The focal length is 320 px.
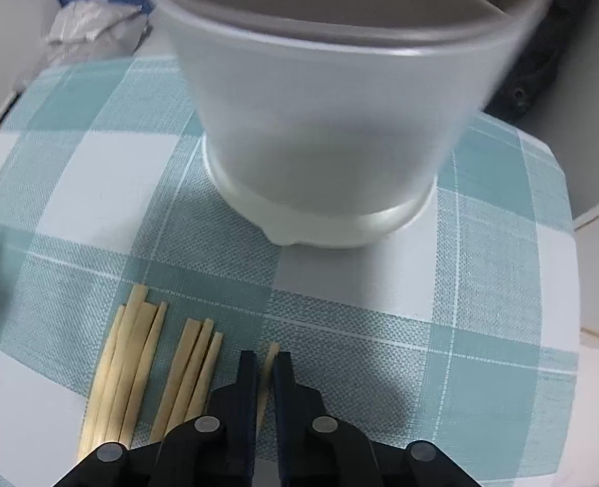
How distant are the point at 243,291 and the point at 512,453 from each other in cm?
15.4

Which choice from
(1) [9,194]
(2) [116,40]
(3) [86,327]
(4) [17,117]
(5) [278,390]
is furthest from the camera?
(2) [116,40]

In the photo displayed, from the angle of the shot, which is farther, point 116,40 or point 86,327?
point 116,40

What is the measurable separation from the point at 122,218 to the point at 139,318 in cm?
5.0

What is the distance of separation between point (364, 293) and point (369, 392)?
0.131ft

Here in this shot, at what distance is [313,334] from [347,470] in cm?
6.6

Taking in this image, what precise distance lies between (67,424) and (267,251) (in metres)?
0.121

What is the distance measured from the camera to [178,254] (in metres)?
0.129

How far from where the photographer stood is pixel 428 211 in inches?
5.77

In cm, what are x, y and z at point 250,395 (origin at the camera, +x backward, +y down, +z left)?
(-8.7, 4.6, 1.4)

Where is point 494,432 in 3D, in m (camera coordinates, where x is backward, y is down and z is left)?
(-0.107, 0.082, -0.094)

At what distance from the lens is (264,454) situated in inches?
4.01

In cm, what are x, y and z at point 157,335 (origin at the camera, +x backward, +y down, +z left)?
(-11.5, 3.6, 5.7)

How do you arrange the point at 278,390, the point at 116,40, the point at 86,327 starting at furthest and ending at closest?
the point at 116,40 > the point at 86,327 > the point at 278,390

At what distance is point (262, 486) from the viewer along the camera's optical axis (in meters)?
0.097

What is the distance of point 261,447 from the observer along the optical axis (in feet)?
0.338

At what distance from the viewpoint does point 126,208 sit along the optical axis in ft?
0.445

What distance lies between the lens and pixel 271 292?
12.6cm

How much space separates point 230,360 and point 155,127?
0.422 feet

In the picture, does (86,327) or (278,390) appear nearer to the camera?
(278,390)

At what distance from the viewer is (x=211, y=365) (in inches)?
4.42

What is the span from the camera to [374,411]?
0.110 meters

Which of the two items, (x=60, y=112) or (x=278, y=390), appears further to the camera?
(x=60, y=112)
